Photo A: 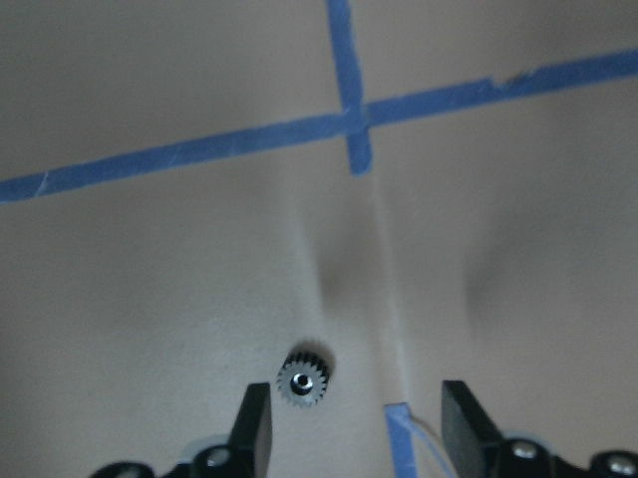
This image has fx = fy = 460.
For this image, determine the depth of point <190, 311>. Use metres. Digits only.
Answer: 0.211
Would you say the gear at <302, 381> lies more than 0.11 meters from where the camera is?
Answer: yes
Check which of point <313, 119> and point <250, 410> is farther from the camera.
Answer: point <313, 119>
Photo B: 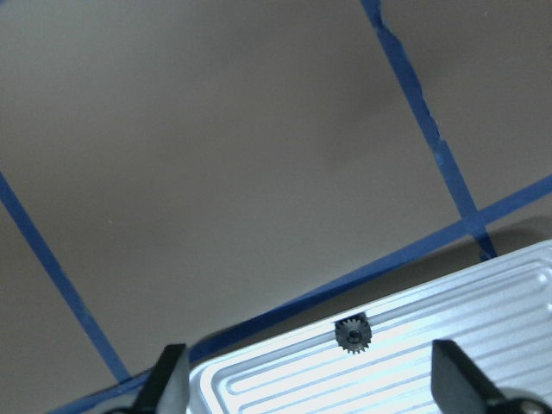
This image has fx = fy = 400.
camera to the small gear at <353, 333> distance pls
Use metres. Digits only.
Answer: 0.235
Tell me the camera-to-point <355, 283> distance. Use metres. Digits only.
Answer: 0.244
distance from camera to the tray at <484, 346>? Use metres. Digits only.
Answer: 0.246
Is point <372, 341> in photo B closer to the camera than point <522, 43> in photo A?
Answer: no
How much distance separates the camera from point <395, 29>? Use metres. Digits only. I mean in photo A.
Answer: 0.184
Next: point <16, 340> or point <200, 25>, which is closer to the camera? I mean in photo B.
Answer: point <200, 25>
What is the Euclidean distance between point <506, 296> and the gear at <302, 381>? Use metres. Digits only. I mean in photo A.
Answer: 0.097
